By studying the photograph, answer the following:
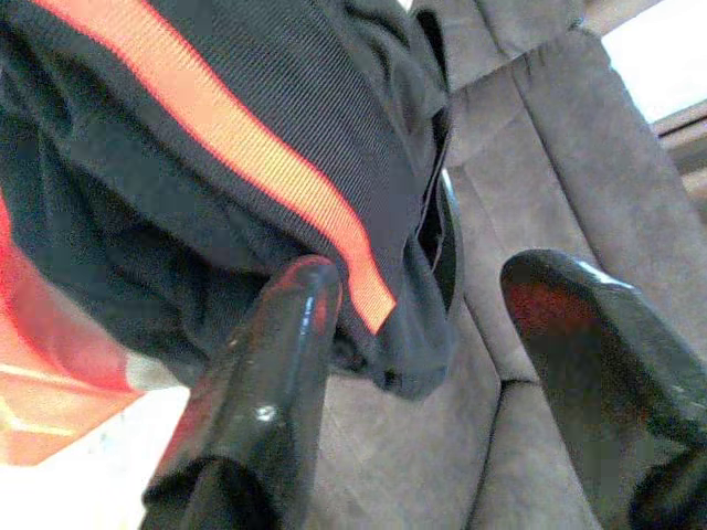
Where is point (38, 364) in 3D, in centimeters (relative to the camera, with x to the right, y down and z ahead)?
(-26.6, 8.6, 37.2)

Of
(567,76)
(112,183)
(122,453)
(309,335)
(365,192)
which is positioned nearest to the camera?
(309,335)

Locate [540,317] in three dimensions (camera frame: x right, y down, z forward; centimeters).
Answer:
(3.7, 1.1, 9.0)

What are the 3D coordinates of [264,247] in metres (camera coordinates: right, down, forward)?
(-0.021, -0.003, 0.106)

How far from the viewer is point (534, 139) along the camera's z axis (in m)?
0.931

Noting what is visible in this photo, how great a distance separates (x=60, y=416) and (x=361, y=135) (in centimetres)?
39.1

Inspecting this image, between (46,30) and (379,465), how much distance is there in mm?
712

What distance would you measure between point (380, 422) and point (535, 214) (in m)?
0.540

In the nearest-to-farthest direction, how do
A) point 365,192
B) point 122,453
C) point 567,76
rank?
point 365,192 → point 122,453 → point 567,76

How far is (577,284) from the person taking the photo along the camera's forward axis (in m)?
0.076

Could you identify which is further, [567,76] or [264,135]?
[567,76]

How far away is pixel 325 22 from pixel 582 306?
9.2cm

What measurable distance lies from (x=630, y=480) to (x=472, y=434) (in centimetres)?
85.0

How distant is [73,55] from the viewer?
0.084 metres

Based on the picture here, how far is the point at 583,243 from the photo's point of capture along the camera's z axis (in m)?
0.943

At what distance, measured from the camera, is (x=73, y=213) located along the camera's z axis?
12.6cm

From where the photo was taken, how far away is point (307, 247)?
0.109 meters

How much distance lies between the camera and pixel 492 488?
80.2 centimetres

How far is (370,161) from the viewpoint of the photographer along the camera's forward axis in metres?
0.126

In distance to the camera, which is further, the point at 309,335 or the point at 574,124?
the point at 574,124

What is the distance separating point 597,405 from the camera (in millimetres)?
69

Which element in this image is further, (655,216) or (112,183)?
(655,216)

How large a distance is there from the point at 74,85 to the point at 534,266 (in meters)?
0.100
